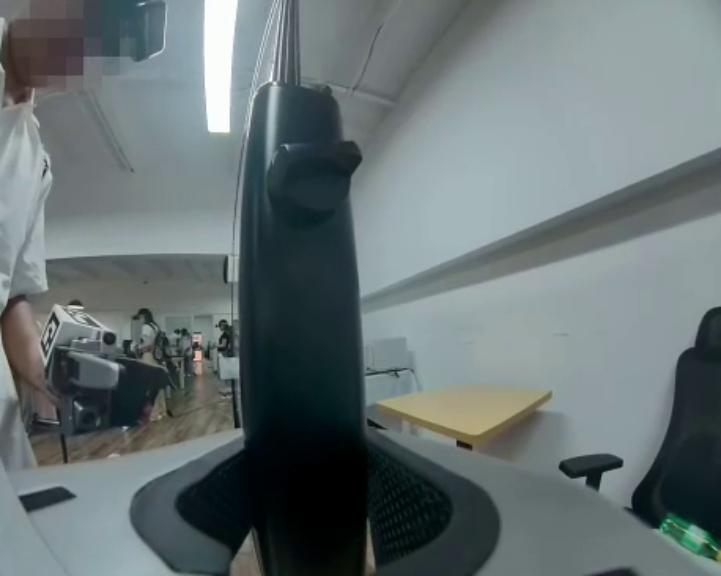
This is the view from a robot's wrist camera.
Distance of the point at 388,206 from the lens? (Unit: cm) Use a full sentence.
Relative to the camera, the point at 388,206 sits at a depth of 233.0 cm.
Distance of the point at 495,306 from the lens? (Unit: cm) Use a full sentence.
Relative to the camera, the point at 495,306 sits at a depth of 139.7 cm.
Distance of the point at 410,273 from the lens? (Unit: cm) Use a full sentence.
Relative to the camera, the point at 410,273 sits at a depth of 203.7 cm.
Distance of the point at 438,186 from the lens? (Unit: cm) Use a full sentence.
Relative to the camera, the point at 438,186 sits at a depth of 172.6 cm.
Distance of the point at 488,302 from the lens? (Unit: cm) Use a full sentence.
Relative to the camera, the point at 488,302 sits at a depth of 143.7 cm.
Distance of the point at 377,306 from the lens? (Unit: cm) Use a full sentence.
Relative to the camera, the point at 377,306 sits at a depth of 264.6 cm.
